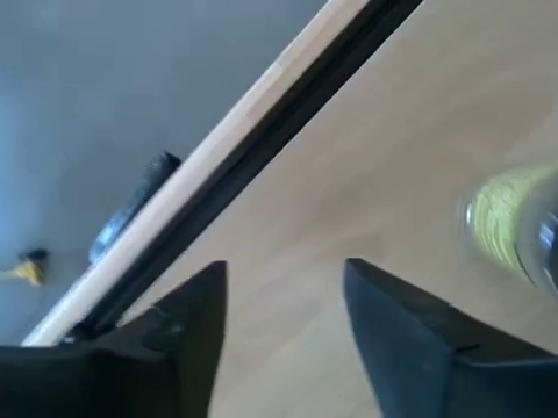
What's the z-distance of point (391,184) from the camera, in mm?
178 millimeters

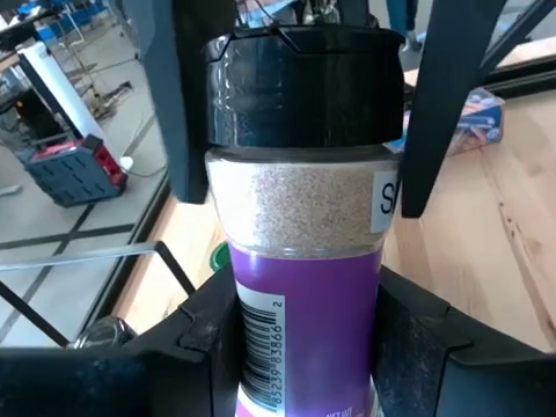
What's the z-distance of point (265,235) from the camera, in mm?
71 millimeters

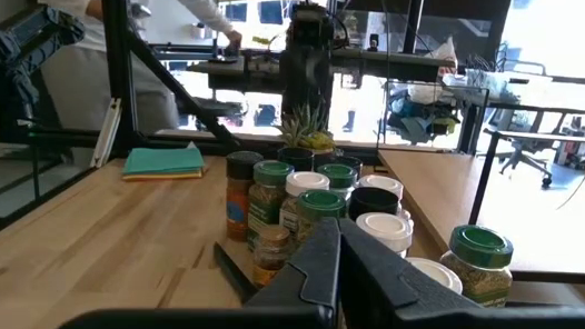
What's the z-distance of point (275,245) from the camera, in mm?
343 millimeters

